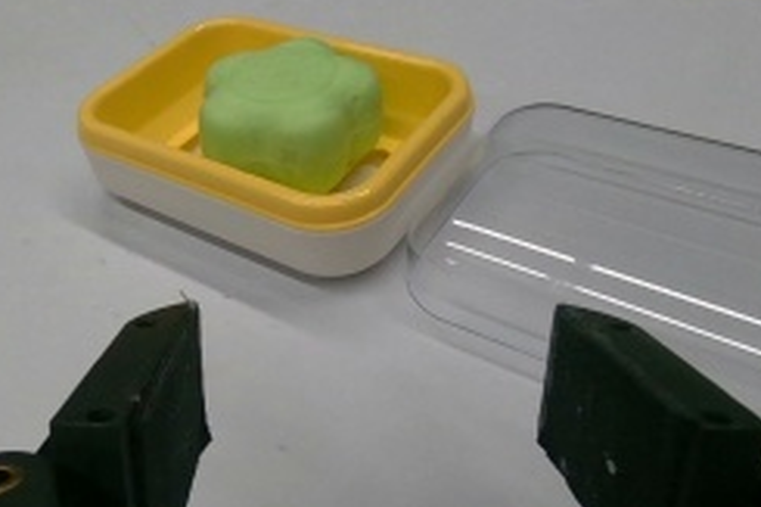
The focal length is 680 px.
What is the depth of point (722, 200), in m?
0.23
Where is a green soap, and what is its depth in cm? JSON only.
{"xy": [290, 104], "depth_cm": 21.8}
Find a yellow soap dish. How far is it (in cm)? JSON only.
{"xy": [327, 231], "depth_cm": 20.1}
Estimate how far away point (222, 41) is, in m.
0.29
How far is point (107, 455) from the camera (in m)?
0.07
